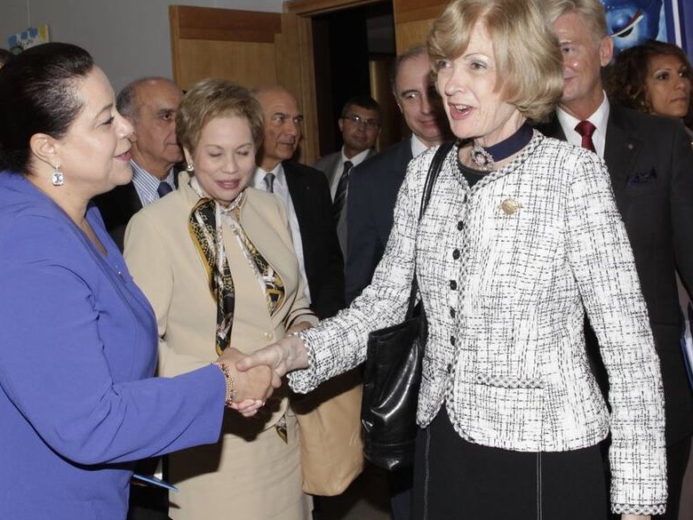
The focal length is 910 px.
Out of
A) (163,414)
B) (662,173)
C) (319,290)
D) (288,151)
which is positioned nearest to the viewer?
(163,414)

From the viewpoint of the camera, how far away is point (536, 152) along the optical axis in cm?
190

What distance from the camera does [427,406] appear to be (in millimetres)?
2024

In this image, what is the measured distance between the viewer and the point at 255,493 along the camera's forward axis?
2.65 m

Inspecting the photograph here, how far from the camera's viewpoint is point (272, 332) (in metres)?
2.72

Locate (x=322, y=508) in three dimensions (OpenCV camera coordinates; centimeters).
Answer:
(-13, 131, 480)

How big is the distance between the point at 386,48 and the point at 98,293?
34.8 feet

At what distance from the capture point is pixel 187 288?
8.52 ft

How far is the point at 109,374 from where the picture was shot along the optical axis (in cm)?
164

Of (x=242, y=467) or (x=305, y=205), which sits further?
(x=305, y=205)

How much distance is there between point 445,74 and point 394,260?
48 centimetres

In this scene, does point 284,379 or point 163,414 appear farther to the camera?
point 284,379

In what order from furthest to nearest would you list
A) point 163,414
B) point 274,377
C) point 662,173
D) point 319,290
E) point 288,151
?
point 288,151 → point 319,290 → point 662,173 → point 274,377 → point 163,414

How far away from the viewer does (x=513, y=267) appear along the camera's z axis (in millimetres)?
1851

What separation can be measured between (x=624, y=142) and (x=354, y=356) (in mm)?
1082

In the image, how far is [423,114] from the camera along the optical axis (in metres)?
3.46

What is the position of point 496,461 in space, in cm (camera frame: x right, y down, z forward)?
(31, 42, 190)

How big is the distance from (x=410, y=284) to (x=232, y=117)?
0.93 m

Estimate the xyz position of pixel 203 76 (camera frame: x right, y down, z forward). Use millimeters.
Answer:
(-934, -1192, 5878)

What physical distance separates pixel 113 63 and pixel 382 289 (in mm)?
5291

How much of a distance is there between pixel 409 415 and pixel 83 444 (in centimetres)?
78

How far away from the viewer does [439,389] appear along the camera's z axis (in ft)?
6.56

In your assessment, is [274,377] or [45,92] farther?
[274,377]
